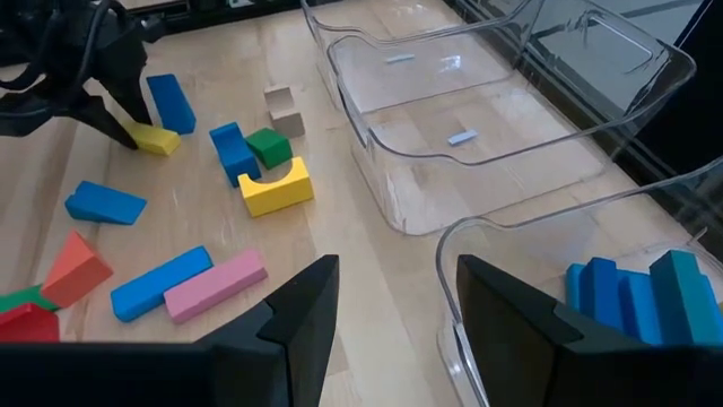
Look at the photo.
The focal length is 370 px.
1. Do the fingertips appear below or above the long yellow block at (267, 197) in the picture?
below
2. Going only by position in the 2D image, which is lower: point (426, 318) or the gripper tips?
point (426, 318)
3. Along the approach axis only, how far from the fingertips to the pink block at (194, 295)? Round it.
~0.14 m
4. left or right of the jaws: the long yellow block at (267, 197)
left
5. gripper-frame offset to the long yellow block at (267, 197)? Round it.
0.10 m to the left, then 0.05 m down, then 0.21 m forward
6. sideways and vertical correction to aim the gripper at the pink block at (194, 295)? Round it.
0.14 m to the left, then 0.11 m down
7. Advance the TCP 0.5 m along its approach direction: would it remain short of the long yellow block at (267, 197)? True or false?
false
